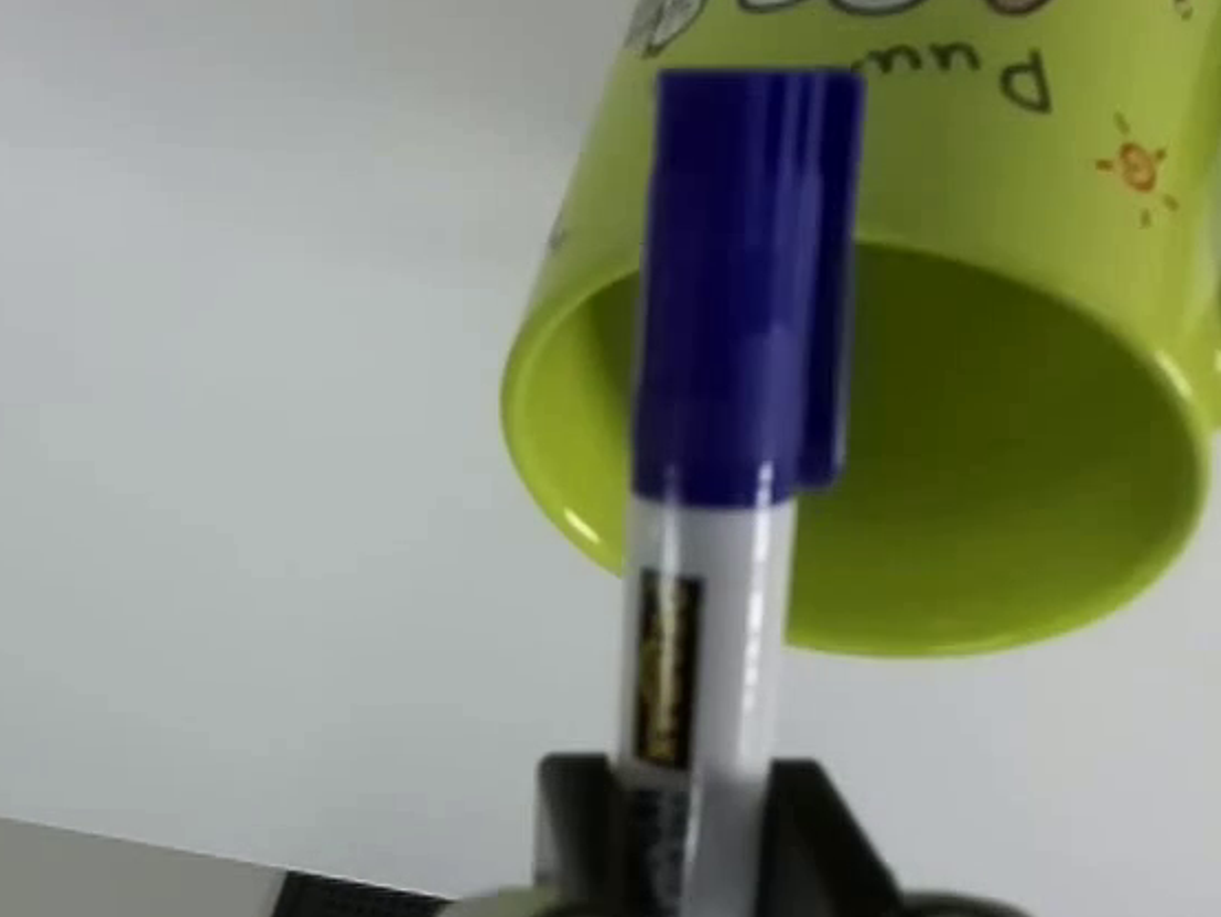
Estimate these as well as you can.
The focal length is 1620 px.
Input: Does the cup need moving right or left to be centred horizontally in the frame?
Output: left
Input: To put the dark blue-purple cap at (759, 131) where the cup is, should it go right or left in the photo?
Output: right
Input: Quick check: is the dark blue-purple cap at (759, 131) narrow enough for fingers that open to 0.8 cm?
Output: No
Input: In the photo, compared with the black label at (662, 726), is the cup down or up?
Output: up
